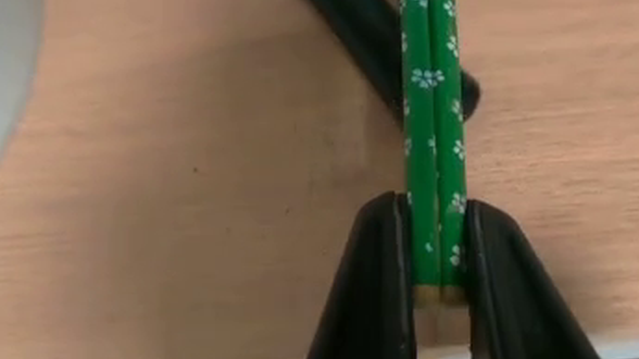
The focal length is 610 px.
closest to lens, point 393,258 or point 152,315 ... point 393,258
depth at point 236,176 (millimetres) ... 175
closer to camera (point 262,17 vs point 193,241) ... point 193,241
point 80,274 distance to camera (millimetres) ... 169
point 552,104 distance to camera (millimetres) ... 172
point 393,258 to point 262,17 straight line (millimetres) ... 112
